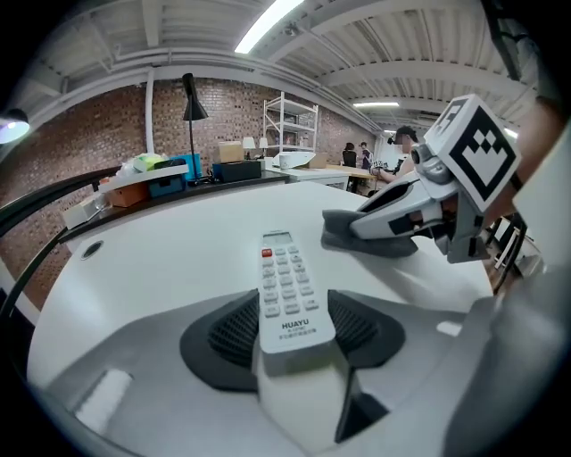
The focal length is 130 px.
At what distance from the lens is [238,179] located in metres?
0.592

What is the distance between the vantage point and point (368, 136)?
4.798 m

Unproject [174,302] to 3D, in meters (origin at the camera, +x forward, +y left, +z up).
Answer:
(0.095, 0.108, -0.073)

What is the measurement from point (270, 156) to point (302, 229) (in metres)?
2.997

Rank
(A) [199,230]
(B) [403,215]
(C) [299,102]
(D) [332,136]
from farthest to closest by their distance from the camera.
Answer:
(D) [332,136] > (C) [299,102] > (A) [199,230] > (B) [403,215]

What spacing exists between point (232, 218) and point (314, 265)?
178 mm

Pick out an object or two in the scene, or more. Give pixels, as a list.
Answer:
- black lamp (192, 99)

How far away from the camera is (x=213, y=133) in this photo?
194.7 cm

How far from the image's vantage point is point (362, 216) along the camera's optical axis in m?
0.151

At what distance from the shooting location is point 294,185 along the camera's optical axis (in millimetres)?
493

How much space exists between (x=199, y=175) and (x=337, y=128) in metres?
4.567

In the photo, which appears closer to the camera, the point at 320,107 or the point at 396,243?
the point at 396,243

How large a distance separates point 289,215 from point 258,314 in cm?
20.0

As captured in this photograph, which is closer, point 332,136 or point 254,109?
point 254,109

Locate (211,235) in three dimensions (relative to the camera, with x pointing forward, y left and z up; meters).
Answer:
(0.194, 0.121, -0.015)

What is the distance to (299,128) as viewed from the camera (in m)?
2.405

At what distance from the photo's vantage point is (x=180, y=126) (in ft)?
5.116

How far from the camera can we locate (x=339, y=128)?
3.651 meters
